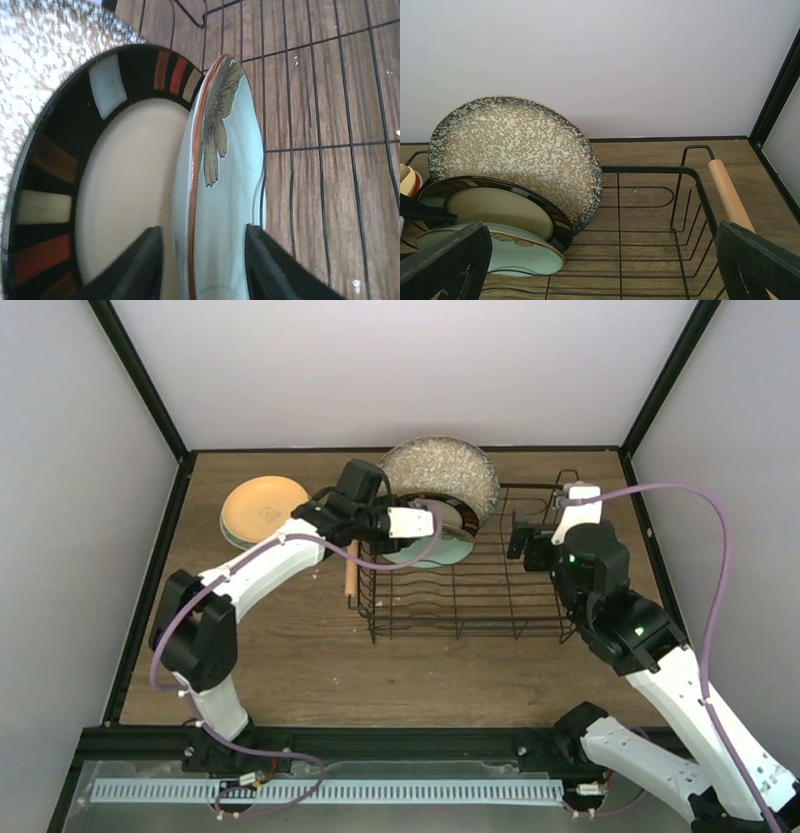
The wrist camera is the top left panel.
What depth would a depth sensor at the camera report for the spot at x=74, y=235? 110mm.
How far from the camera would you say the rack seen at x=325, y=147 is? 245mm.
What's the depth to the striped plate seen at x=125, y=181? 145mm.
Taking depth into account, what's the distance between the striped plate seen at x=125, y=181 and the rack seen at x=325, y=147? 198mm.
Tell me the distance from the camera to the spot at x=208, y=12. 371mm.
